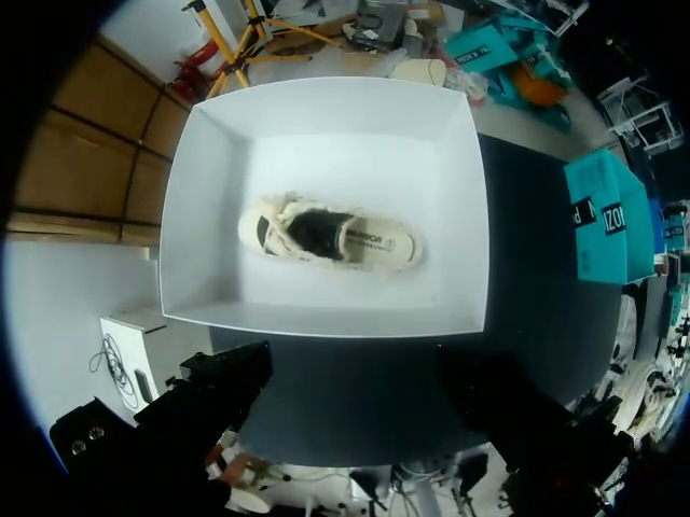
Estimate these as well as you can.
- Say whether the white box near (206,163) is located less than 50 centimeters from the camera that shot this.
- Yes
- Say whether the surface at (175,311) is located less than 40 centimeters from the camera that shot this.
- Yes
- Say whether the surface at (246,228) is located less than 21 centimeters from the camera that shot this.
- No
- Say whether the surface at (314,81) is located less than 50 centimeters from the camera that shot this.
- Yes
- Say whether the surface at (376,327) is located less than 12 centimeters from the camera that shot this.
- No
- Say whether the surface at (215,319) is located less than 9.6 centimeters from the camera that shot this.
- No
